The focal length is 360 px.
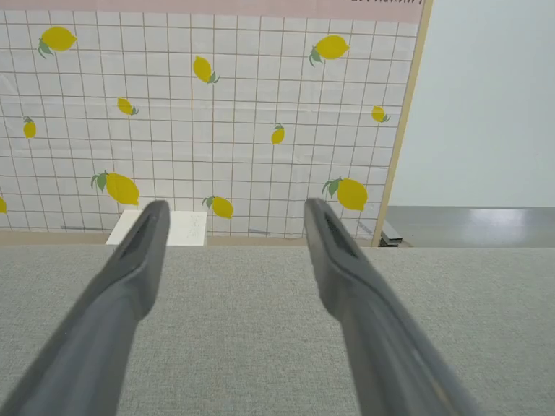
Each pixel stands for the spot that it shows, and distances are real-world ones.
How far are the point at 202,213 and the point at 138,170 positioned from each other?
0.200 meters

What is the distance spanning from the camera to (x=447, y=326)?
0.326 metres

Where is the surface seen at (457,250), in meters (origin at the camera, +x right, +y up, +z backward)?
(0.225, -0.053, -0.483)

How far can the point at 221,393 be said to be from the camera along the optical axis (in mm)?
242

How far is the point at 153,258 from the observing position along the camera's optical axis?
8.5 cm

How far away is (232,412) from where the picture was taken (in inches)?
9.11

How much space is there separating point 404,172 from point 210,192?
2.064ft

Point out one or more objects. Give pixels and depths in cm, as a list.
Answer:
- lemon-patterned panel (138, 118): 77.9 cm

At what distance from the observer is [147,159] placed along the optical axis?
0.830 meters

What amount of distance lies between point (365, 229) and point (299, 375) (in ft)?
2.561

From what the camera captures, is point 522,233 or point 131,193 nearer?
point 131,193

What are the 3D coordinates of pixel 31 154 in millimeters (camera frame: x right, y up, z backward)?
(-606, 130, -778)

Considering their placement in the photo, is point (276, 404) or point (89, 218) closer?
point (276, 404)

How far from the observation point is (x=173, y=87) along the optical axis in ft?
2.491

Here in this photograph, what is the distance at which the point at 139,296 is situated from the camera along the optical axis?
0.253ft

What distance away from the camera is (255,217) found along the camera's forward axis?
95.1 cm

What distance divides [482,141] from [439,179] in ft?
0.535

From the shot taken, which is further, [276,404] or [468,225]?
[468,225]
